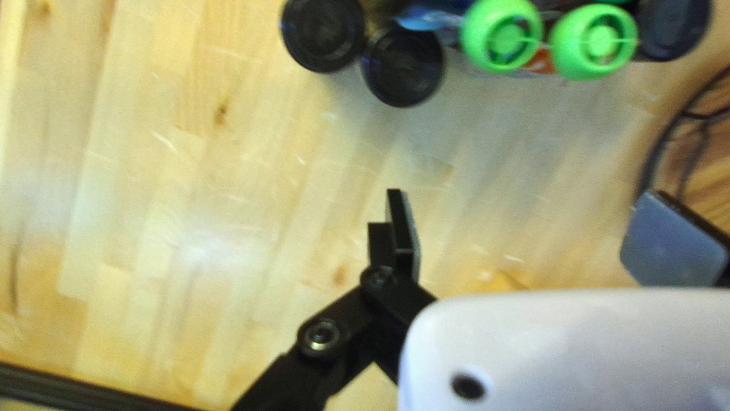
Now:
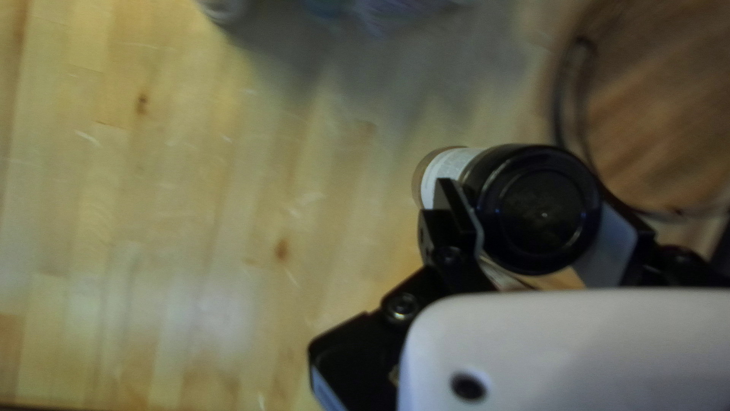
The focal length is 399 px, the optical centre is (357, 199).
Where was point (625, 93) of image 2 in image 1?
[726, 172]
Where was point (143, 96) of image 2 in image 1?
[223, 106]
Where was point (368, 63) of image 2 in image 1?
[458, 104]
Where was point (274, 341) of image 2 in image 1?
hidden
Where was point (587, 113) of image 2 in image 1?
[680, 187]
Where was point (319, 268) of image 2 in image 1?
hidden
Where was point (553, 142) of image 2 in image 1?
[633, 206]
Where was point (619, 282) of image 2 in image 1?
on the gripper
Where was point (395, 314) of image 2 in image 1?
on the gripper
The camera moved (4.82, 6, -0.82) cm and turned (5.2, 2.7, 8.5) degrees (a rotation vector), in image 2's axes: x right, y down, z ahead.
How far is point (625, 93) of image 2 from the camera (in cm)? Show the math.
Same point in image 1: (726, 172)
Lens distortion: small
Corrected for the turn = (726, 172) rotated by (-5.2, -2.7, -8.5) degrees = (685, 158)
Parallax in y = 158 - 93 = 65 px
Pixels from centre = 158 - 199 = -41 px
Depth = (focal length * move down - pixels from centre * move ahead) / parallax = (399 * 6 - (-41) * (-0.82)) / 65 = (2394 - 33.62) / 65 = 2360.38 / 65 = 36.3 cm
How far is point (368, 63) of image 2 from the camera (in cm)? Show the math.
Same point in image 1: (458, 104)
Lens distortion: small
Corrected for the turn = (458, 104) rotated by (-5.2, -2.7, -8.5) degrees = (425, 130)
Parallax in y = 130 - 63 = 67 px
Pixels from centre = 130 - 199 = -69 px
Depth = (focal length * move down - pixels from centre * move ahead) / parallax = (399 * 6 - (-69) * (-0.82)) / 67 = (2394 - 56.58) / 67 = 2337.42 / 67 = 34.9 cm
